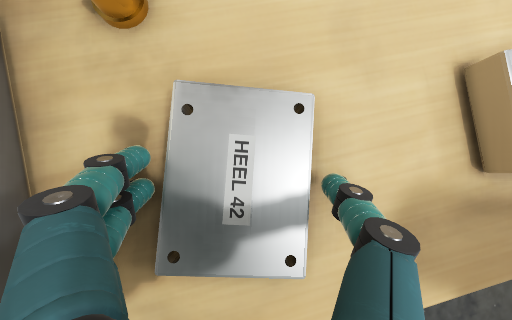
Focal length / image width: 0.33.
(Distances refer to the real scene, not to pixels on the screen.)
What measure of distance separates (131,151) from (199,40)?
0.366 ft

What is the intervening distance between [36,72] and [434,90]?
338 millimetres

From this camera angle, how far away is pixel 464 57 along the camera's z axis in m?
0.176

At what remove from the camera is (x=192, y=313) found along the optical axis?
14.4 cm

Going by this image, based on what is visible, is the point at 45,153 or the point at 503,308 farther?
the point at 503,308

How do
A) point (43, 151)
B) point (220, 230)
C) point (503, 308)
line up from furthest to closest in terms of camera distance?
1. point (503, 308)
2. point (43, 151)
3. point (220, 230)

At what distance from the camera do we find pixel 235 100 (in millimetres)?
127

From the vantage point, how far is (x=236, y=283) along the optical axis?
0.485 feet

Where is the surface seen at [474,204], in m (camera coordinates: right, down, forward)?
(0.198, 0.040, 0.168)

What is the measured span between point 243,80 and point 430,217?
20.4 cm

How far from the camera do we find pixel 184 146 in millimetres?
122

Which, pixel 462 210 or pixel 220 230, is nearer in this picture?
pixel 220 230

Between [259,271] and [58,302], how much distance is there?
107 mm

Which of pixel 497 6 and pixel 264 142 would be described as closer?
pixel 264 142

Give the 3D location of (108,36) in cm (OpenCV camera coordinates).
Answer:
(-12.0, -10.1, 15.1)

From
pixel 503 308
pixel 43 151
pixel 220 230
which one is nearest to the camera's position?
pixel 220 230

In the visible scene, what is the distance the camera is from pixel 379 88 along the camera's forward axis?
0.167m

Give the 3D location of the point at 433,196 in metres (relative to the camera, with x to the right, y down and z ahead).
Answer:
(0.159, 0.033, 0.165)

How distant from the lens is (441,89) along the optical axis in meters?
0.172

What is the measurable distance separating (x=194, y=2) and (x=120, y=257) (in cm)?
21.6

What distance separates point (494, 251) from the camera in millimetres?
167

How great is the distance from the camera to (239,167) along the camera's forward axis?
0.124 meters

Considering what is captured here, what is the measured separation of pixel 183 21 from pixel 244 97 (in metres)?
0.096
